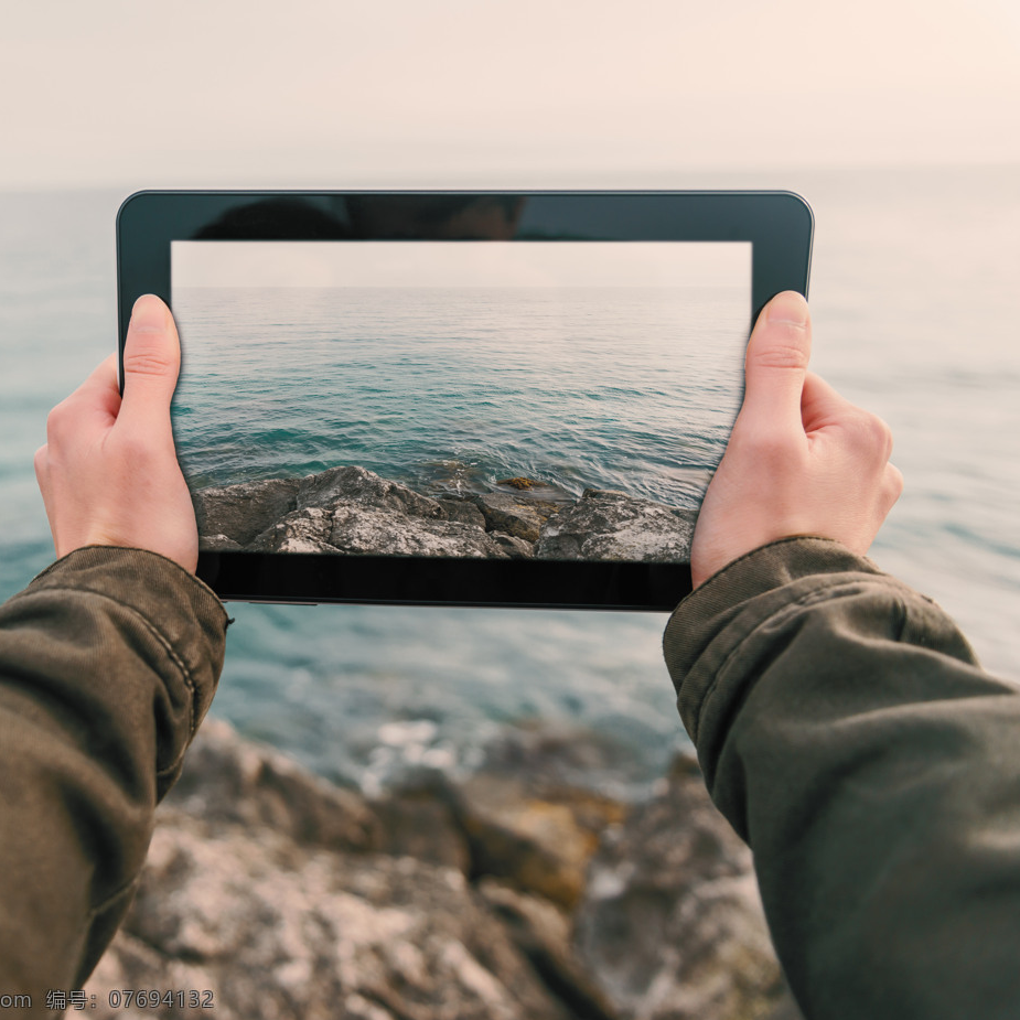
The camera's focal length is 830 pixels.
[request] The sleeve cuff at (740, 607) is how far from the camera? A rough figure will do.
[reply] about 26cm
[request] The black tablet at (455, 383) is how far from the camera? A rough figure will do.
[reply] about 34cm
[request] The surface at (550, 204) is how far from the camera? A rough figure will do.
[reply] about 32cm
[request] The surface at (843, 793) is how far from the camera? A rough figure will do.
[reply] about 20cm
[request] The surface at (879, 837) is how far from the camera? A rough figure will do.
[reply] about 20cm
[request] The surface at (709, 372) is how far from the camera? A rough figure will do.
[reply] about 33cm
